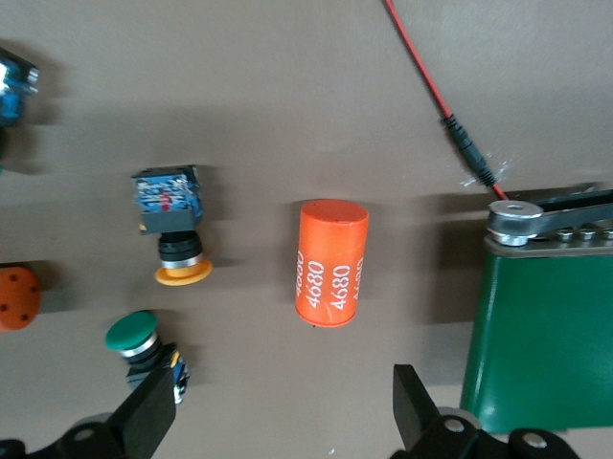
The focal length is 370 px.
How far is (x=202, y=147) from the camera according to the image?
0.827 feet

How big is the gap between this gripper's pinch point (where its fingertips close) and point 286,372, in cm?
18.1

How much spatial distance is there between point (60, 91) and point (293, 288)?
0.209 meters

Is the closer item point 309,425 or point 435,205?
point 435,205

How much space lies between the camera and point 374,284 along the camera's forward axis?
302mm

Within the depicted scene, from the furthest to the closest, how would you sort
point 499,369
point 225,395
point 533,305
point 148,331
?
1. point 225,395
2. point 148,331
3. point 499,369
4. point 533,305

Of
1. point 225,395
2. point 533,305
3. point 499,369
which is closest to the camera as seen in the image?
point 533,305

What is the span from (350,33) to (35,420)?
1.383 ft

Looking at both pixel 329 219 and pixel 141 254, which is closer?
pixel 329 219

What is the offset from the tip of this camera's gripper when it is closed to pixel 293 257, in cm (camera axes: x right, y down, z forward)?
(-0.2, -4.4, 12.5)

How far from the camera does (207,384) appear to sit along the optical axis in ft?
1.097

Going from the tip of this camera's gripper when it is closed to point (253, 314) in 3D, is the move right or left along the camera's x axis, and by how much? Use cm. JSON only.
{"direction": "left", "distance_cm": 3.6}

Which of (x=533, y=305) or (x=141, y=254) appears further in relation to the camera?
(x=141, y=254)

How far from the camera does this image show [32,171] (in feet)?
0.827

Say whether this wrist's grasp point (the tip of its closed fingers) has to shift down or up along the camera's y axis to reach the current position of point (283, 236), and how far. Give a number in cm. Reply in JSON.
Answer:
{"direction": "up", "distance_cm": 6.0}

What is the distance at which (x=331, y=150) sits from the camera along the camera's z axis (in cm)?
25.7

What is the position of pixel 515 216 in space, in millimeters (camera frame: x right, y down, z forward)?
(117, -10, 209)

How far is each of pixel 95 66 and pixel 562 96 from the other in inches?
12.01

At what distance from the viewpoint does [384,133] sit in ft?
0.832

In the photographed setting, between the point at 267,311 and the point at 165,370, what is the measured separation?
165 mm

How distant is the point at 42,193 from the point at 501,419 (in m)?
0.368

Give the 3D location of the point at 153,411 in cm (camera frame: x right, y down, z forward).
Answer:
(-5.5, 6.2, 12.9)

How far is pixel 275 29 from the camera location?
8.86 inches

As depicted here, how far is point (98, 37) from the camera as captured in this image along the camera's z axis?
0.222m

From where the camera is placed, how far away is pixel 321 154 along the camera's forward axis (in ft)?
0.845

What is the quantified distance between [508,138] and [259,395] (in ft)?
0.979

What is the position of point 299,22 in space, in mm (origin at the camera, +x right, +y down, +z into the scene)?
(-6, -129, 224)
